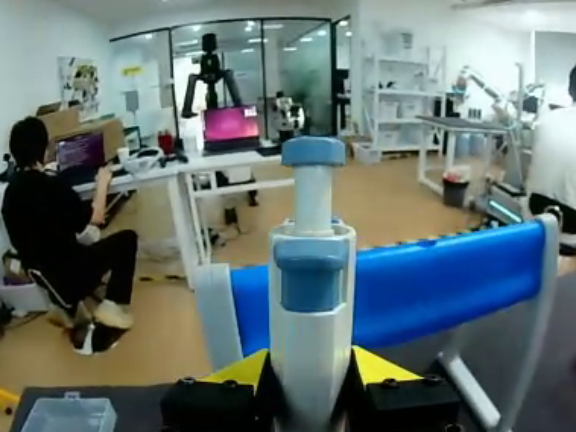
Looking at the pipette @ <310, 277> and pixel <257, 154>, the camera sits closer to the pipette @ <310, 277>.
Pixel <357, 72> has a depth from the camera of 4.38 m.
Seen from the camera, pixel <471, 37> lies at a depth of 4.14 m.
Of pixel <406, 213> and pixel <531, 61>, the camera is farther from pixel <531, 61>.
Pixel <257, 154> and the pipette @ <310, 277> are 1.68 m apart.
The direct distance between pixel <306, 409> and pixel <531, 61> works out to 6.98 m.
